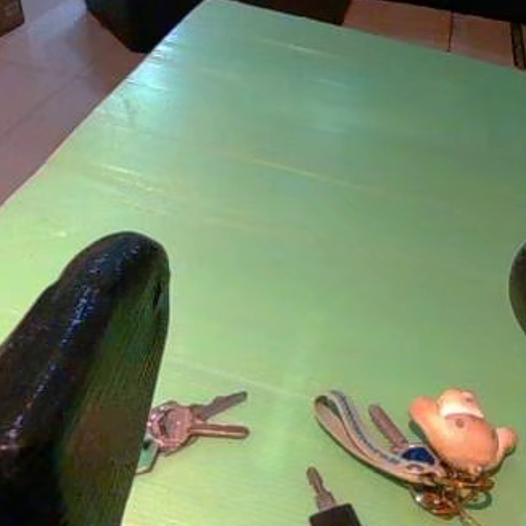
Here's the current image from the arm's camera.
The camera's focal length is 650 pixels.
Not the length, the width: how wide is the peach charm @ (459,433)?
(A) 4.1 centimeters
(B) 1.0 centimeters
(C) 8.1 centimeters
(D) 2.0 centimeters
Answer: A
